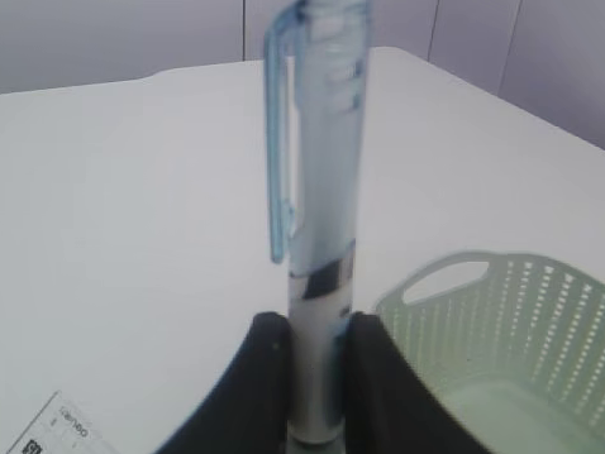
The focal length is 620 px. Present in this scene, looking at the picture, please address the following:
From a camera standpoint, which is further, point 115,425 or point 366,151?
point 366,151

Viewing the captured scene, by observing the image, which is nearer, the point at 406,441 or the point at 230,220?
the point at 406,441

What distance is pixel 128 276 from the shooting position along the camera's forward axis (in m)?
0.488

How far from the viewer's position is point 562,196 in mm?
648

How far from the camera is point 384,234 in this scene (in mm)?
563

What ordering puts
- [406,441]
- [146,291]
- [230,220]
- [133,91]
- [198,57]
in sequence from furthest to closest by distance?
[198,57] > [133,91] > [230,220] > [146,291] > [406,441]

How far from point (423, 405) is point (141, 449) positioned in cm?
30.9

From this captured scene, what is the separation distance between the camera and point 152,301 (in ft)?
1.524

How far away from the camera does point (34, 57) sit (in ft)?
2.945

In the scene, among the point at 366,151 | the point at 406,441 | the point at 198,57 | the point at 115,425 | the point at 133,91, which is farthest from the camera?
the point at 198,57

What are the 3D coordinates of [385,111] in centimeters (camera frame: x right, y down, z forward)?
(10.9, -15.1, 80.9)

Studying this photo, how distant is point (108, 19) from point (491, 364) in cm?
75.6

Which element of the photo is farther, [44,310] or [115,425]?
[44,310]

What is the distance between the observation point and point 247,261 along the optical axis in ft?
1.687

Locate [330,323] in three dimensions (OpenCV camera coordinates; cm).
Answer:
(0.5, 1.7, 11.1)

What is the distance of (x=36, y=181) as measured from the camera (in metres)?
0.598

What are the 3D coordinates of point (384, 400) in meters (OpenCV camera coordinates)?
(0.011, 0.024, 0.088)

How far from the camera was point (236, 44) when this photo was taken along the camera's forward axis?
1.018m

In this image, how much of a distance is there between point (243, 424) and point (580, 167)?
71.1 centimetres

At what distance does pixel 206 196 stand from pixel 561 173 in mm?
391

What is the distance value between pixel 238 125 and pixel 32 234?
0.947ft

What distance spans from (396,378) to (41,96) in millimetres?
779

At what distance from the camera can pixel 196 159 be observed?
0.657 metres
